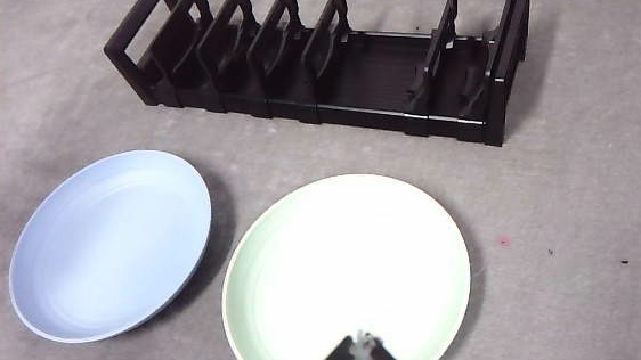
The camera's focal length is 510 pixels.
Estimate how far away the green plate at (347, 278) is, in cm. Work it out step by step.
True size ≈ 20.4 cm
Opposite edges: (222, 300), (469, 263)
Apparent size = √((469 - 222)² + (300 - 263)²) = 250 px
Depth = focal length · true size / apparent size = 510 · 20.4 / 250 = 41.6 cm
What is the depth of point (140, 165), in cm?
51.7
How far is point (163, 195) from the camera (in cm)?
51.2
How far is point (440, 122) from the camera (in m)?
0.47
